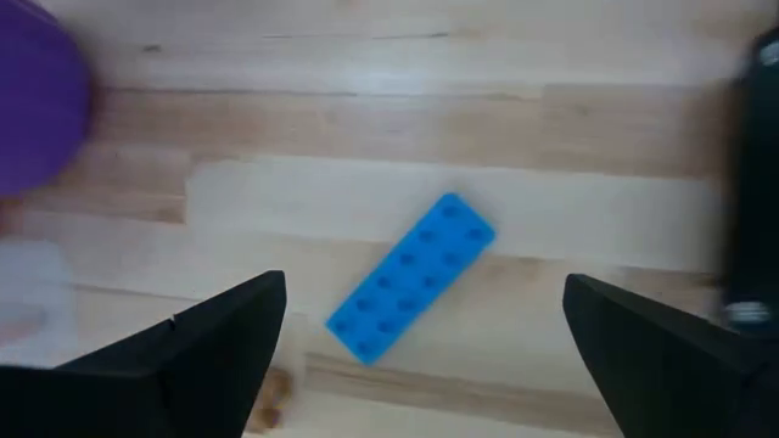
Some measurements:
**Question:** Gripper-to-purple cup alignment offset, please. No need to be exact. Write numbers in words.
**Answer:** one hundred eighty-five millimetres left and fifty-six millimetres up

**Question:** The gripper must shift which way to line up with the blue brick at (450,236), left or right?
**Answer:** right

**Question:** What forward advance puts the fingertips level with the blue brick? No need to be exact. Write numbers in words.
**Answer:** eighty-seven millimetres

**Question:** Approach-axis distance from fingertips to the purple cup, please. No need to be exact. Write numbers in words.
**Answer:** one hundred sixteen millimetres

